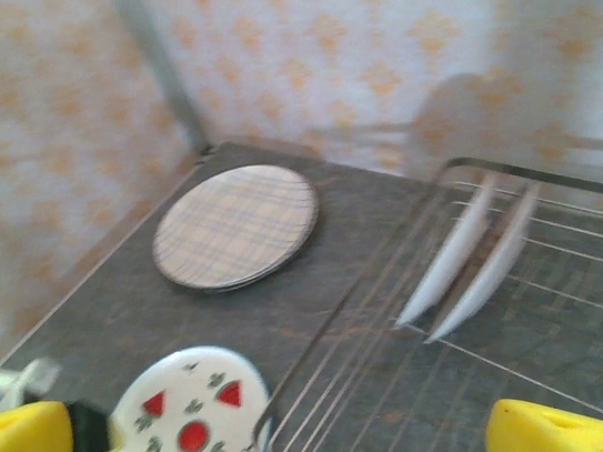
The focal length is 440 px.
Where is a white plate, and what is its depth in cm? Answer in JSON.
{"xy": [242, 222], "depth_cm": 66.9}
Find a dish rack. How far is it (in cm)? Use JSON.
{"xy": [382, 411], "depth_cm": 45.5}
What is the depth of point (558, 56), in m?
0.43
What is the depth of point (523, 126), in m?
0.50
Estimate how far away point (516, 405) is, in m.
0.09
